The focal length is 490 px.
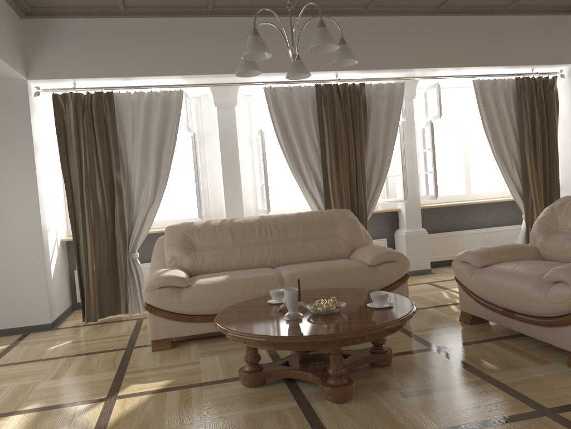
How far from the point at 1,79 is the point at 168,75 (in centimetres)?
146

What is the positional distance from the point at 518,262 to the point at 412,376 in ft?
3.97

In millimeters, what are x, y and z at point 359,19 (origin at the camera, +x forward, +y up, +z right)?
(5140, 2026, 768)

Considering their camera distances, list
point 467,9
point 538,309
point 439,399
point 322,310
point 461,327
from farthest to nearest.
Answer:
point 467,9 → point 461,327 → point 538,309 → point 322,310 → point 439,399

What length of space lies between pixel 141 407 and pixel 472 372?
5.95 ft

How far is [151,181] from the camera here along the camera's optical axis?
490 cm

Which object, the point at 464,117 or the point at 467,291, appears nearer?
the point at 467,291

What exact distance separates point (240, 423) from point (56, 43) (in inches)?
153

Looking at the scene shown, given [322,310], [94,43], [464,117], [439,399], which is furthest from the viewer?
[464,117]

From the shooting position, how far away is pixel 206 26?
4822mm

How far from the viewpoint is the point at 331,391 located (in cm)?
247

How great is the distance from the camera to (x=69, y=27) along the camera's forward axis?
15.0 feet

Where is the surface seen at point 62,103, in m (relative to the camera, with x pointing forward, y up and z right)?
(4.68, 1.05, -2.12)

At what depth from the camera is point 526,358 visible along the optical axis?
9.50 feet

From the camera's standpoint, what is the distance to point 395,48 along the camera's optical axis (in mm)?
5224

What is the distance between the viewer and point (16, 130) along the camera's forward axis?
4498 mm

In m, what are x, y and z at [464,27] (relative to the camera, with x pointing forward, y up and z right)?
(5.39, 2.04, 1.95)

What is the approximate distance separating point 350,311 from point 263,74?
3.03 meters

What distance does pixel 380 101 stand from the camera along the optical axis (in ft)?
17.7

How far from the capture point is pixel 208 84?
4938 mm

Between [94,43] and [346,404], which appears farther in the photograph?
[94,43]

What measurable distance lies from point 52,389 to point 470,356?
2.55 metres

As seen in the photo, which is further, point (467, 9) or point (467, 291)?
point (467, 9)
